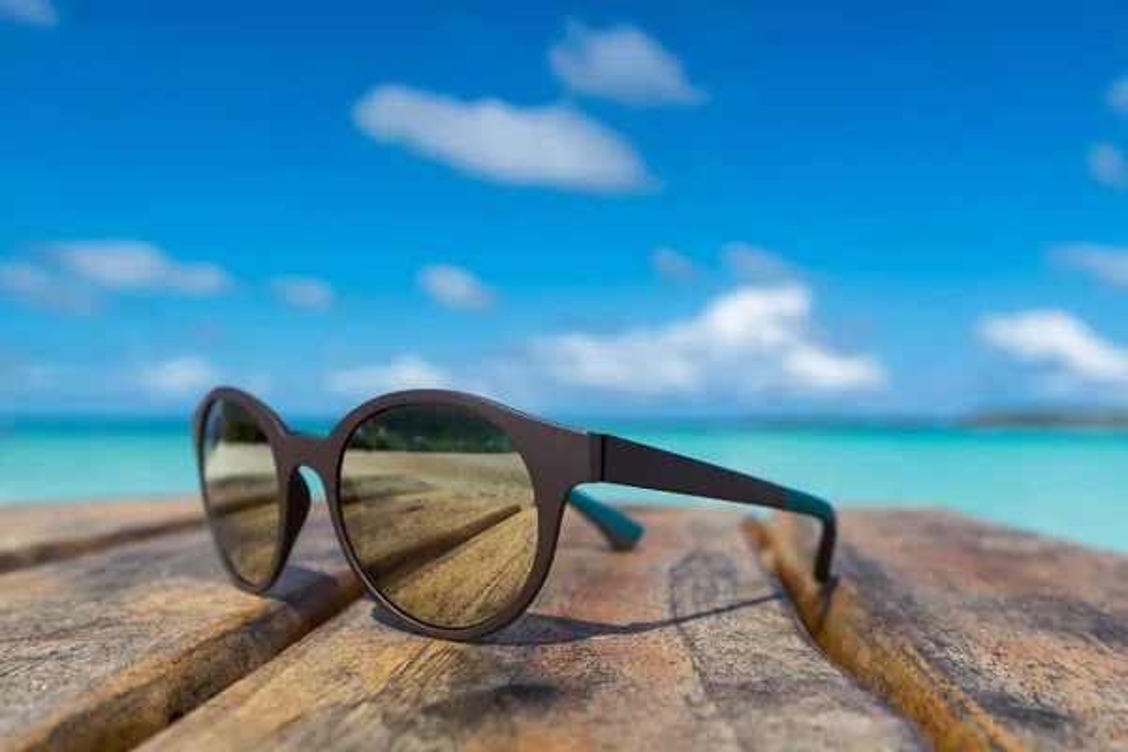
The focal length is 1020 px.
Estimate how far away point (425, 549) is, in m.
0.260
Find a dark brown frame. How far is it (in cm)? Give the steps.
Location: (548, 484)
Edge pixels: (198, 472), (830, 506)
Apparent size = sqrt((830 - 198)^2 + (506 - 472)^2) = 633 px
Physical size: about 15.0 cm
Depth = focal length * physical size / apparent size = 1020 * 15.0 / 633 = 24.2 cm
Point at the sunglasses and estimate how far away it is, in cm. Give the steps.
Location: (440, 501)
Edge pixels: (203, 489), (835, 517)
Apparent size = sqrt((835 - 203)^2 + (517 - 489)^2) = 633 px
Physical size: about 16.1 cm
Depth = focal length * physical size / apparent size = 1020 * 16.1 / 633 = 25.9 cm
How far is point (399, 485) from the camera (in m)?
0.267
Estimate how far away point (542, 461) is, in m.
0.241
